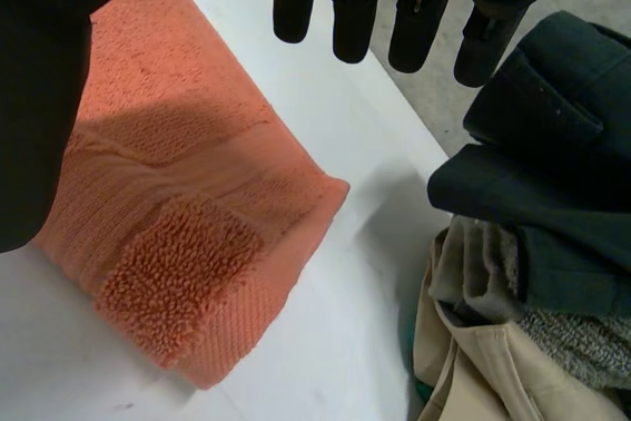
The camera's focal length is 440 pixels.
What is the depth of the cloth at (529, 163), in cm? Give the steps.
Actual size ≈ 12.5 cm
Opposite edges: (529, 33), (529, 303)
Size in pixels = 303 - 33 = 270 px
Depth = focal length * actual size / size in pixels = 440 * 12.5 / 270 = 20.4 cm
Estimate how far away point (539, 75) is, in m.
0.202
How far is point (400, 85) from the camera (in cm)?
61.5
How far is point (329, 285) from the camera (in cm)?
25.1
